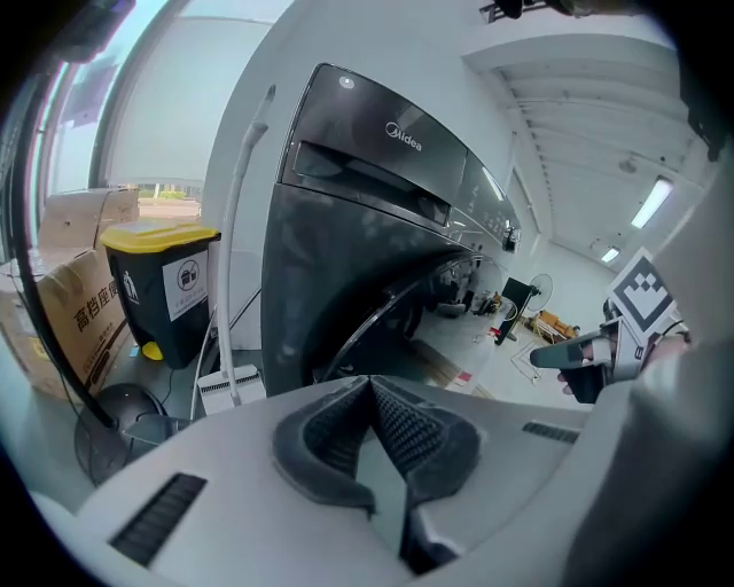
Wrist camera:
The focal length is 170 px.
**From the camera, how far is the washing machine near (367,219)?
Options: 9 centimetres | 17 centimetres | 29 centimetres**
17 centimetres

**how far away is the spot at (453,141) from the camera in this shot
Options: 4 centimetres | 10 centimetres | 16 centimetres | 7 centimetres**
16 centimetres

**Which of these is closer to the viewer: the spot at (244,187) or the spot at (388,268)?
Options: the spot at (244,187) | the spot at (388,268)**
the spot at (388,268)

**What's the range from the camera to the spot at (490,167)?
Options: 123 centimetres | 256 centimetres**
123 centimetres

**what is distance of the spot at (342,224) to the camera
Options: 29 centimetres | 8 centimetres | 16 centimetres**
16 centimetres

